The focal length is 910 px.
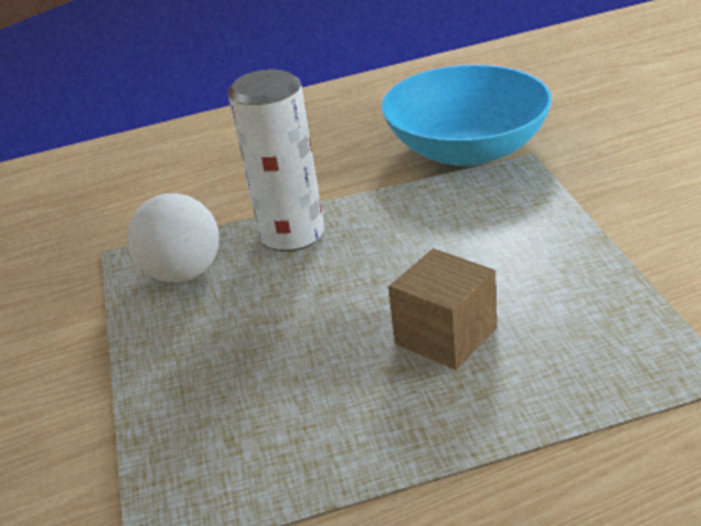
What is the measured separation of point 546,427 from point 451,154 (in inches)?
11.84

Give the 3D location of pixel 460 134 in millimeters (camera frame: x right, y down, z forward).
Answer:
(104, -120, 854)

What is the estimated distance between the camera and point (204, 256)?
690 mm

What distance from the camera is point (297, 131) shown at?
679 mm

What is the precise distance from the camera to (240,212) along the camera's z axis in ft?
2.613

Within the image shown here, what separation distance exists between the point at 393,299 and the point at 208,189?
29.7cm

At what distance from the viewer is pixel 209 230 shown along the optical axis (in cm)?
69.0

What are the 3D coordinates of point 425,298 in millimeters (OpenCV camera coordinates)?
(48, 22, 579)

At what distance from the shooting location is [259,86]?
670mm

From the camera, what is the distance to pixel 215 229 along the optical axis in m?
0.699

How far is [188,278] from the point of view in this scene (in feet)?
2.291

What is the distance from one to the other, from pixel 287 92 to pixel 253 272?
143 millimetres

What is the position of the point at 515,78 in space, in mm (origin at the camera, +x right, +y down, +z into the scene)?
(156, -174, 856)

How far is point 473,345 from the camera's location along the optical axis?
603 mm

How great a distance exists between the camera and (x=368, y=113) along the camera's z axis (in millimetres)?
927

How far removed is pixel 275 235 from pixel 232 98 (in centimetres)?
11.4
